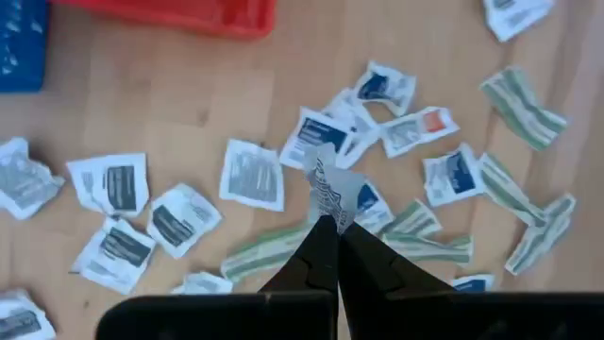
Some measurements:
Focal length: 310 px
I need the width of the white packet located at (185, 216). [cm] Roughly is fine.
Roughly 5 cm.
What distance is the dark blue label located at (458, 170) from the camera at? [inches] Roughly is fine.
I'd say 10 in.
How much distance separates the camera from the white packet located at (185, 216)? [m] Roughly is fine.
The depth is 0.24 m.
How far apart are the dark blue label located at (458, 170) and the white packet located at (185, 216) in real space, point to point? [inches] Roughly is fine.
About 9 in, straight-line.
